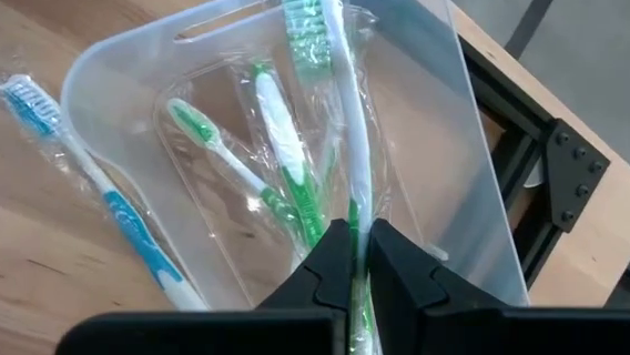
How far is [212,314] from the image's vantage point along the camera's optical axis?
0.118 ft

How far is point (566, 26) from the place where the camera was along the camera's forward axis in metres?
1.24

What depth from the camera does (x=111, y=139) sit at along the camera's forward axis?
0.600 feet

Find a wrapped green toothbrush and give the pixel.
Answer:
[333,103]

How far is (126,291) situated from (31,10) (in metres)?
0.14

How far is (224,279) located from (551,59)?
146.5 centimetres

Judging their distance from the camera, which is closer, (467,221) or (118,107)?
(118,107)

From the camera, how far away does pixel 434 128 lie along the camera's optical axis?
22.6 centimetres

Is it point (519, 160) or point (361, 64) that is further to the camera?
point (519, 160)

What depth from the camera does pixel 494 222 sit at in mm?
242

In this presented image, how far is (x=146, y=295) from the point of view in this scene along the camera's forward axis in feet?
0.67

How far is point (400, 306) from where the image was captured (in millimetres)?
67

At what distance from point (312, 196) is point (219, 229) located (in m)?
0.06

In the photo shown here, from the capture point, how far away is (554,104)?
0.804 ft

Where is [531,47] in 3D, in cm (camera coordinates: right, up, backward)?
(76.5, 45.9, -121.9)

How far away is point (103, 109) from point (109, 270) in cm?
8.5

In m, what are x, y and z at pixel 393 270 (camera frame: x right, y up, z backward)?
(0.016, -0.018, -0.072)

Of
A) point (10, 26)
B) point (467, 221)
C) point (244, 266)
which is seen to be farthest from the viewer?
point (467, 221)
